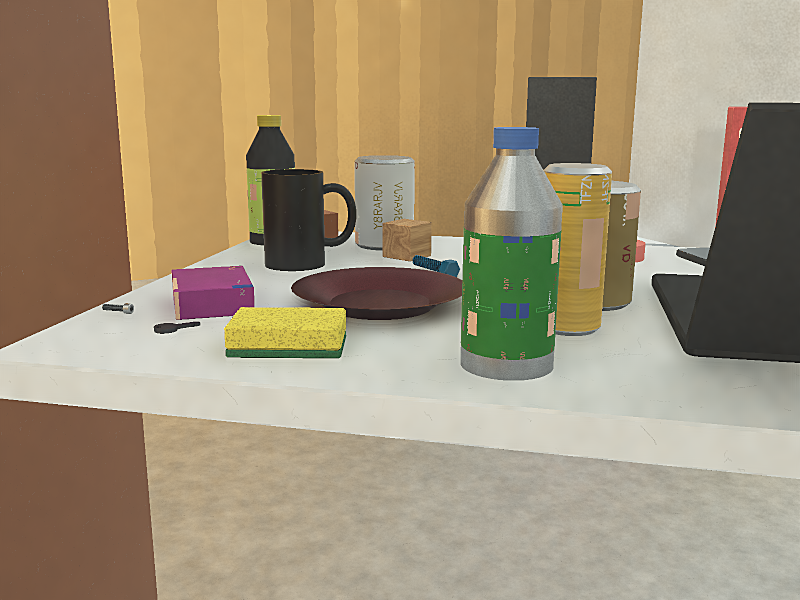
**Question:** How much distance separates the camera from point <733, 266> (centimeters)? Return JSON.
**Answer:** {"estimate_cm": 52.5}

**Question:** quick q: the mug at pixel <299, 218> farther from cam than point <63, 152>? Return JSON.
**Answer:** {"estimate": false}

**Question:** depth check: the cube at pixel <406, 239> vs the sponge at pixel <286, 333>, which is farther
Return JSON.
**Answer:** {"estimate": "cube"}

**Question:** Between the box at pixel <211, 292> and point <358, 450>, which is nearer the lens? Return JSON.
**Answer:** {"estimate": "box at pixel <211, 292>"}

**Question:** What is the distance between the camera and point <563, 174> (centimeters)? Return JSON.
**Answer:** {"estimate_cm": 61.3}

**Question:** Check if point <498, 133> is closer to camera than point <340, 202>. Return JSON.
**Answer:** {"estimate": true}

